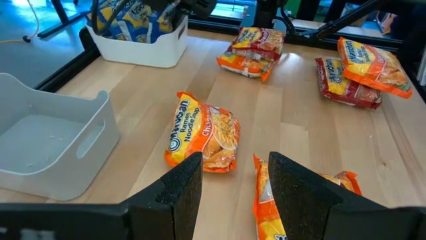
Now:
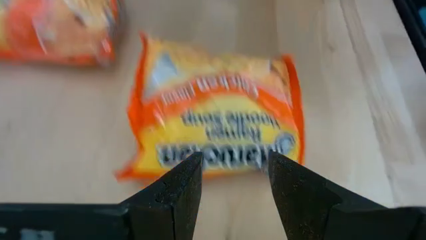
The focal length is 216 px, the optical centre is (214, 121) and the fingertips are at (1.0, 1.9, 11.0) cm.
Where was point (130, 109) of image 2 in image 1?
[253, 207]
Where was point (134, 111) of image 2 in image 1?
[255, 208]
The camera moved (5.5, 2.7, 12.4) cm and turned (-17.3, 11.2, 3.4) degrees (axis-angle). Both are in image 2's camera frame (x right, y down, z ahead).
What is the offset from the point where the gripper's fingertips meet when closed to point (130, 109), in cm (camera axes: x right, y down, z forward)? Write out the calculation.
In image 1: (253, 207)
Lens distortion: small
With the camera's turn undone = (253, 207) rotated by (17.3, -11.2, -3.4) degrees = (212, 136)
Disparity in x = 212 - 130 = 82 px
Pixels from centre = 212 - 214 = -2 px
Depth = (focal length * move right - pixels from centre * move ahead) / disparity = (216 * 5.5 - (-2) * 12.4) / 82 = (1188 - (-24.8)) / 82 = 1212.8 / 82 = 14.8 cm
Right of the camera = (x - centre x) * depth / focal length = (130 - 214) * 14.8 / 216 = -5.8 cm
Down from the camera = (y - centre y) * depth / focal length = (109 - 121) * 14.8 / 216 = -0.8 cm
From the fingertips = (right, down, depth) - fingertips = (-5.8, -0.8, 14.8) - (1.0, 1.9, 11.0) = (-6.8, -2.7, 3.8) cm
Between the fingers? no
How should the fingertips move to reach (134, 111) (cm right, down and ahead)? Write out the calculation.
In image 1: (255, 208)
Lens distortion: small
With the camera's turn undone = (255, 208) rotated by (17.3, -11.2, -3.4) degrees = (214, 136)
Disparity in x = 214 - 134 = 80 px
Pixels from centre = 214 - 214 = 0 px
Depth = (focal length * move right - pixels from centre * move ahead) / disparity = (216 * 5.5 - 0 * 12.4) / 80 = (1188 - 0) / 80 = 1188 / 80 = 14.8 cm
Right of the camera = (x - centre x) * depth / focal length = (134 - 214) * 14.8 / 216 = -5.5 cm
Down from the camera = (y - centre y) * depth / focal length = (111 - 121) * 14.8 / 216 = -0.7 cm
From the fingertips = (right, down, depth) - fingertips = (-5.5, -0.7, 14.8) - (1.0, 1.9, 11.0) = (-6.5, -2.6, 3.8) cm
Between the fingers? no
